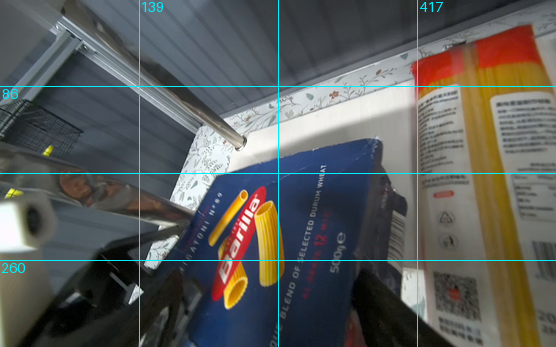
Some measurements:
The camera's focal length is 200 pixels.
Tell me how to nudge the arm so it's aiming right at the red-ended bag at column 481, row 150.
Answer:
right 16.4 cm and up 3.3 cm
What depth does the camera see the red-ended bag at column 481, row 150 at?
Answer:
14.7 cm
